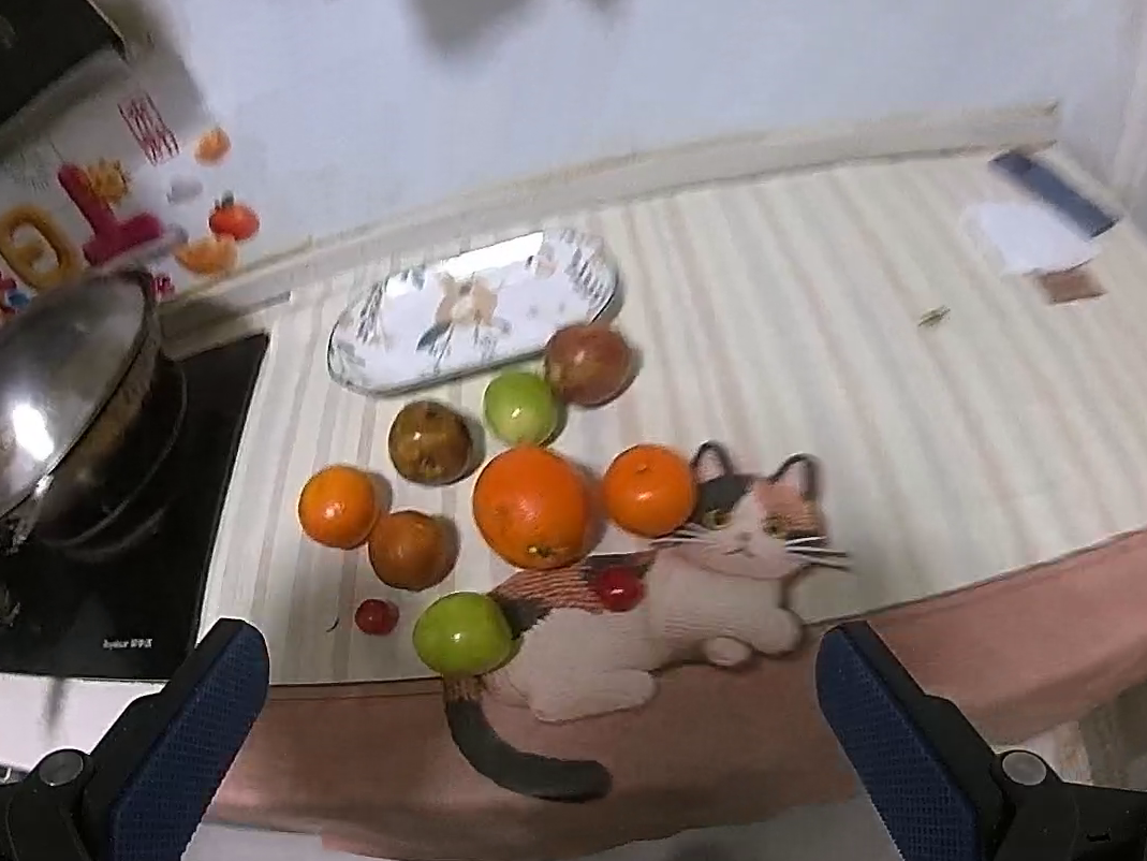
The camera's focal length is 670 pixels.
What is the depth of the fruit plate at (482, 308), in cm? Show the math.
True size ≈ 28.4 cm
Edges: (328, 355), (615, 268)
Size in the image = √((615 - 328)² + (355 - 268)²) = 300 px
Distance = focal length · true size / size in the image = 670 · 28.4 / 300 = 63.4 cm
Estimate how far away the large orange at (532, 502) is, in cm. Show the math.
True size ≈ 7.9 cm
Edges: (532, 446), (532, 568)
Size in the image = 568 - 446 = 122 px
Distance = focal length · true size / size in the image = 670 · 7.9 / 122 = 43.4 cm
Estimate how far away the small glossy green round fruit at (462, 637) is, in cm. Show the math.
True size ≈ 5.4 cm
Edges: (445, 597), (478, 675)
Size in the image = √((478 - 445)² + (675 - 597)²) = 85 px
Distance = focal length · true size / size in the image = 670 · 5.4 / 85 = 42.6 cm
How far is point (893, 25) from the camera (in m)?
0.515
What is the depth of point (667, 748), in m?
0.363
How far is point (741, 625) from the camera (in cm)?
39.6
